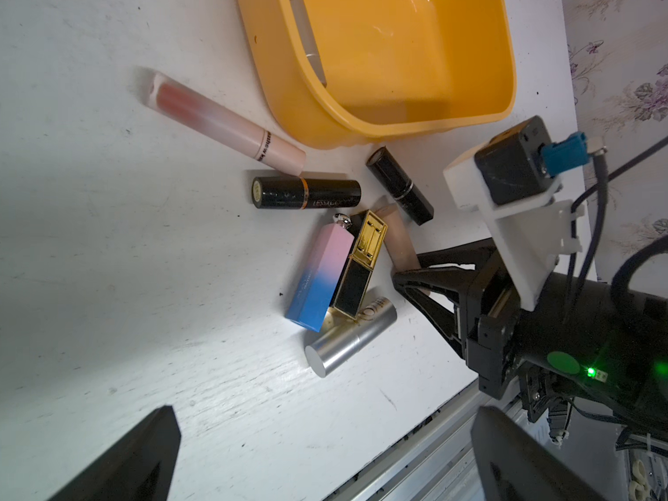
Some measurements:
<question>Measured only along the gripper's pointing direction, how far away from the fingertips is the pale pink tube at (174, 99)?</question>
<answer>11.3 cm</answer>
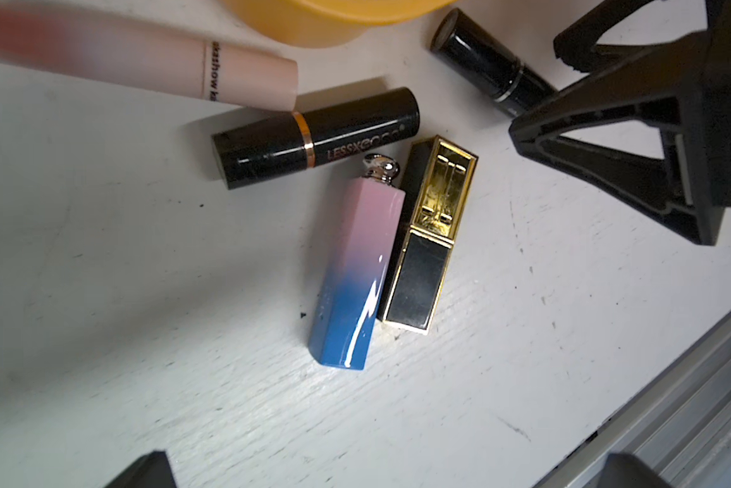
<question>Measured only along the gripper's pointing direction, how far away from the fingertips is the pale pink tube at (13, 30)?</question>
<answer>7.0 cm</answer>
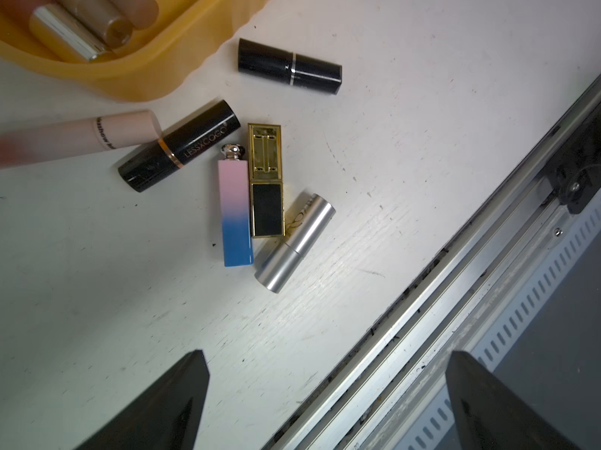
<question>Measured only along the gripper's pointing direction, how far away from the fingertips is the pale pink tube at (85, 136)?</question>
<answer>9.4 cm</answer>
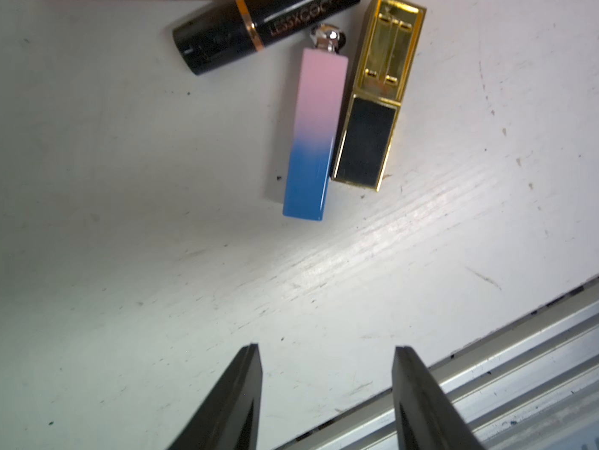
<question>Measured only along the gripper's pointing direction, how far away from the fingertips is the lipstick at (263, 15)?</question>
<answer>7.2 cm</answer>
